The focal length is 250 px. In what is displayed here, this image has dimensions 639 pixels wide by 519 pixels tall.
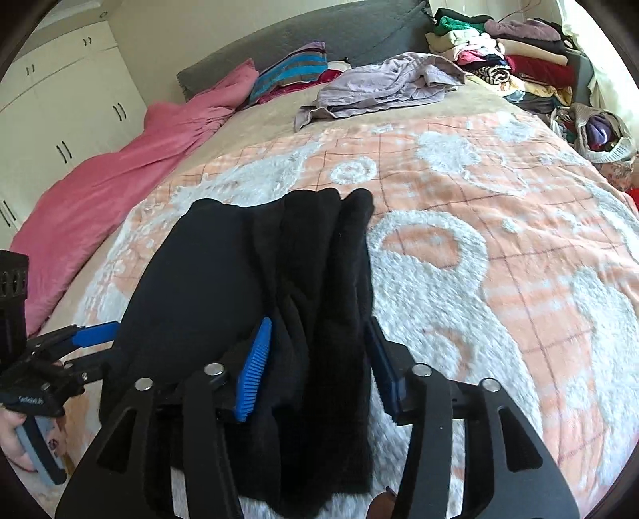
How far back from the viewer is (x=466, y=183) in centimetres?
22.9

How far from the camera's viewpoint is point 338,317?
136 millimetres

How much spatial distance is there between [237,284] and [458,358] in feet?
0.544

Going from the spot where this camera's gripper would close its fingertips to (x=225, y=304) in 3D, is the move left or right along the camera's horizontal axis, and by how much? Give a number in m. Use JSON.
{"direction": "left", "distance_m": 0.069}

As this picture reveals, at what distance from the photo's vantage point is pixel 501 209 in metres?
0.188

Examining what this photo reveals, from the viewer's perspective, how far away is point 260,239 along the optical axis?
0.683 feet

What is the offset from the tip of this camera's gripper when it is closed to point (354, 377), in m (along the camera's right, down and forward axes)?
(0.017, 0.023, -0.015)

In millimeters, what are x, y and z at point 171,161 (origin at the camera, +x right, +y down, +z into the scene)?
(-630, -425, 852)

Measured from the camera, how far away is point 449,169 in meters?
0.257

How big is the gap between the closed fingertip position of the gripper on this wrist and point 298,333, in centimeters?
1.4

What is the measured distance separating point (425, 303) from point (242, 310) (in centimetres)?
13.0

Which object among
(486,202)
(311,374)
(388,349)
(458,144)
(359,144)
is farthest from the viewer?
(359,144)

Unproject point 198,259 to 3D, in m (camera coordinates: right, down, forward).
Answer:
(-0.107, -0.002, 0.202)

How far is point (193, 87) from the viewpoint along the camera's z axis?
64.63 inches

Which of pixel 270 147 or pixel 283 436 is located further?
pixel 270 147

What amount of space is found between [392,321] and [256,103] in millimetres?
1763

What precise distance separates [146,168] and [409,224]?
1.009 metres

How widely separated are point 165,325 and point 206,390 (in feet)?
0.403

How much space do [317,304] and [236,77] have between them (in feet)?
6.372

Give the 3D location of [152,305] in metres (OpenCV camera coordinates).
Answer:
(-0.138, 0.037, 0.168)

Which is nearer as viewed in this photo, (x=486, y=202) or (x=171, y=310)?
(x=171, y=310)

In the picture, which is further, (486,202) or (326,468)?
(486,202)

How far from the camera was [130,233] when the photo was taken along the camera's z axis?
0.464 meters

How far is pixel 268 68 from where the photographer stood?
1428mm

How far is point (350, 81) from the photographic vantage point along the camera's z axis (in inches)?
21.69

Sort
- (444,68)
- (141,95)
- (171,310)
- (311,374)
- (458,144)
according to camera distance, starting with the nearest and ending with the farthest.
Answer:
(311,374) < (171,310) < (458,144) < (444,68) < (141,95)

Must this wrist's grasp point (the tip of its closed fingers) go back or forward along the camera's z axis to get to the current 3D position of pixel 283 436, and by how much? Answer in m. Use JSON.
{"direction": "back", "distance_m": 0.026}
